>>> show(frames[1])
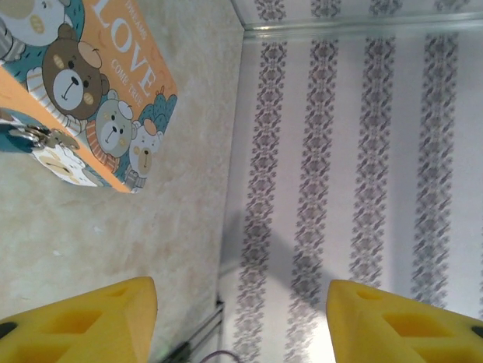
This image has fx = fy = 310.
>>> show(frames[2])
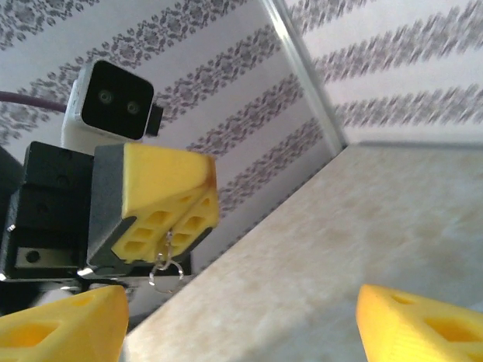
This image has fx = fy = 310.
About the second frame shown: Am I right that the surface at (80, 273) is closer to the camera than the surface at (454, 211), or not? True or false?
true
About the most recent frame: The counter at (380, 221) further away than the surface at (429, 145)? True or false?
false
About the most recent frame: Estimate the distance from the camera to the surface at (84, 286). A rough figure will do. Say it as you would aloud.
seven inches
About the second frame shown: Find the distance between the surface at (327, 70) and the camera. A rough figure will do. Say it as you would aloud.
thirty inches
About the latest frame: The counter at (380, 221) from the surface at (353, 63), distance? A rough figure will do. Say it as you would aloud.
fifteen inches
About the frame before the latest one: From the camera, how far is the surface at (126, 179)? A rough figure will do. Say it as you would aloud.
ten inches
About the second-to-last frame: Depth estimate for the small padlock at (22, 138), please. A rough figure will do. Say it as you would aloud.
eight inches
